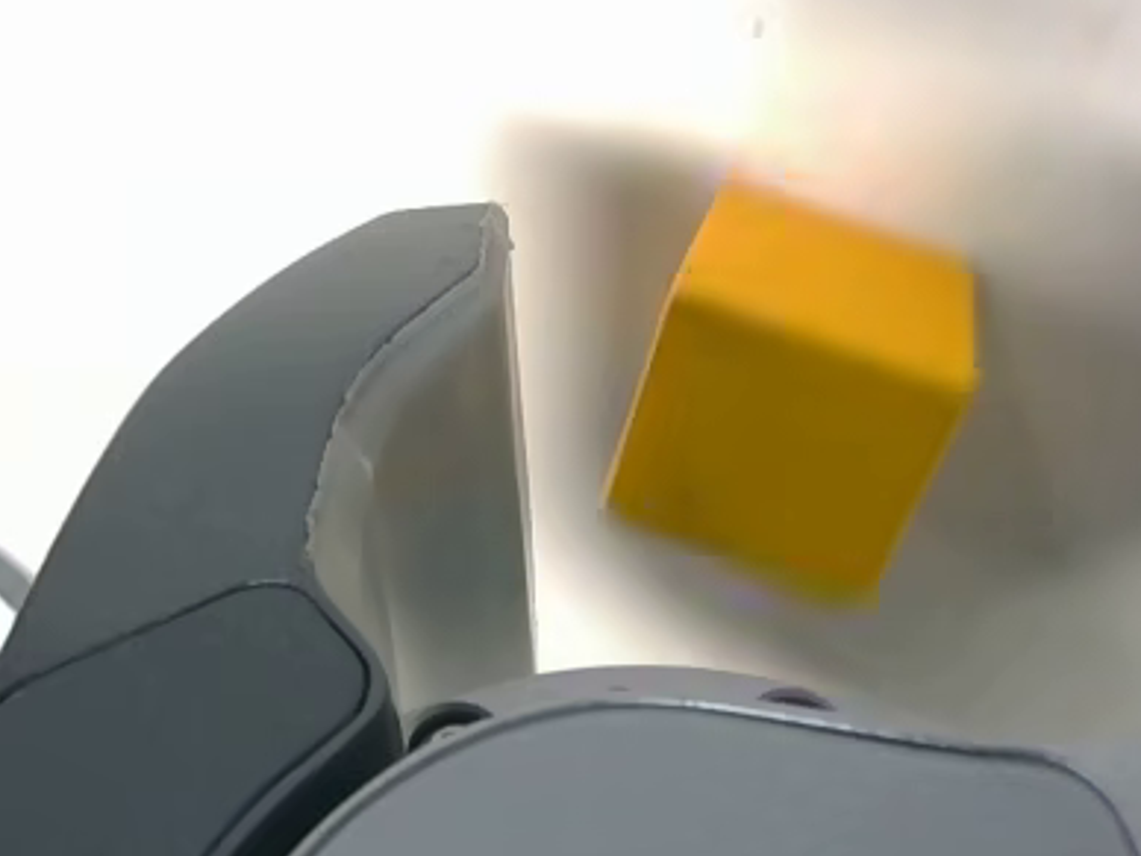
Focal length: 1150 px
How much is the width of the yellow cube located at (792, 383)?
=> Approximately 39 millimeters
